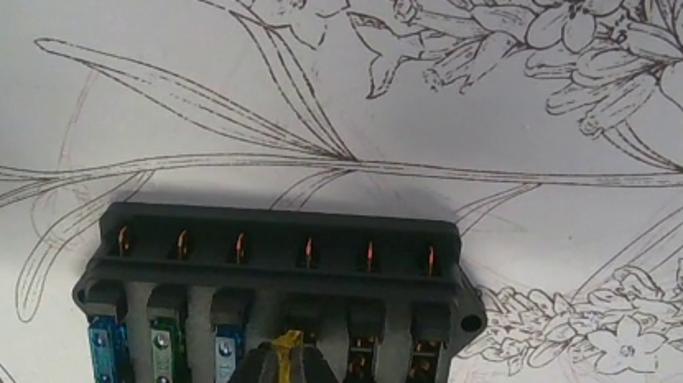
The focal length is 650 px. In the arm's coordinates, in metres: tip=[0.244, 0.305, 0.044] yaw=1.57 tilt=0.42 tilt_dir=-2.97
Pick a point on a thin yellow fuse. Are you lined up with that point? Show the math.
Thin yellow fuse: pixel (282, 346)
Where the gripper would land: (270, 337)
Offset right in the image ≈ 0.004 m
Offset up in the image ≈ 0.004 m
Image right, in the arm's axes = (cos(yaw), sin(yaw)) = (cos(1.57), sin(1.57)) = (0.001, 1.000)
Image up, in the arm's axes = (-sin(yaw), cos(yaw)) = (-1.000, 0.001)
Move = offset right × image right + offset up × image up = 0.004 × (0.001, 1.000) + 0.004 × (-1.000, 0.001) = (-0.004, 0.004) m
Target = tip + move = (0.244, 0.305) + (-0.004, 0.004) = (0.240, 0.309) m
Length of the move = √((-0.004)² + 0.004²) = 0.006 m
Lined up (within 0.02 m)? 0.006 < 0.02, so yes
